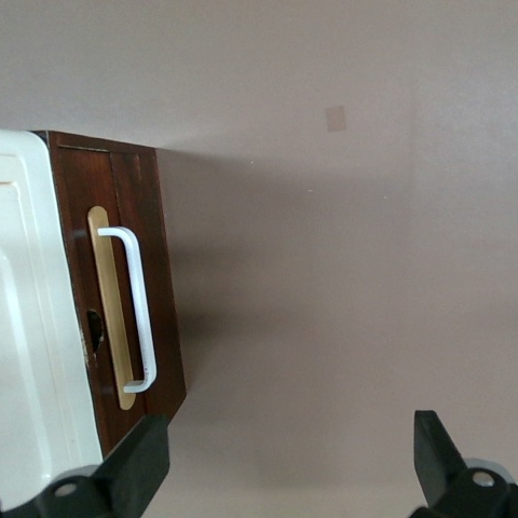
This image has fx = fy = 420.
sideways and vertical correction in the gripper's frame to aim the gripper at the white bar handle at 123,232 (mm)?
171 mm to the left and 44 mm up.
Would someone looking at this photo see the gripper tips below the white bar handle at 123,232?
Yes.
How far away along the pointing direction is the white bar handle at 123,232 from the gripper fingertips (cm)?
Approximately 24.1 cm.
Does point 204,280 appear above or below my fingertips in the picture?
Above.
